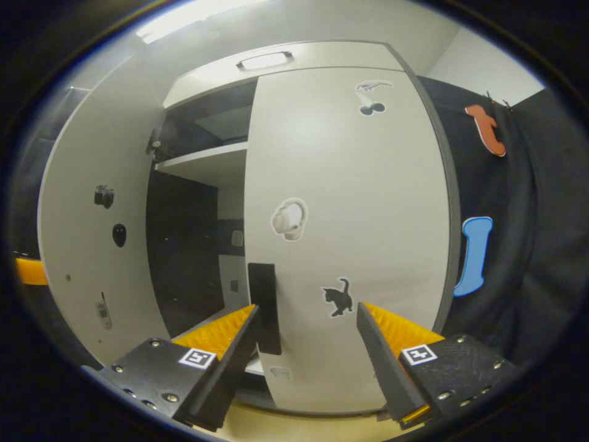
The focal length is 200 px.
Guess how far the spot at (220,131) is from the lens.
504 millimeters
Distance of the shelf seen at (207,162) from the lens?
342 millimeters
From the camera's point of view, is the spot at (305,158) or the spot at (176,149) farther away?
the spot at (176,149)
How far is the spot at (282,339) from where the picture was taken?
222 millimeters
